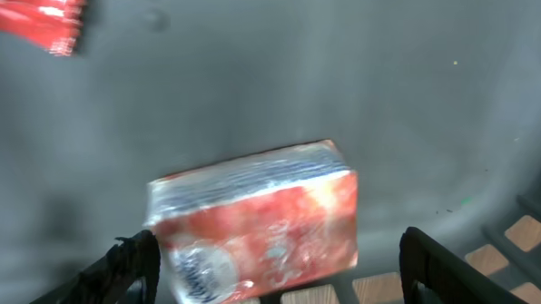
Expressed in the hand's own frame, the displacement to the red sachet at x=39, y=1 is 6.2 centimetres left, 7.2 centimetres up and 1.1 centimetres forward.
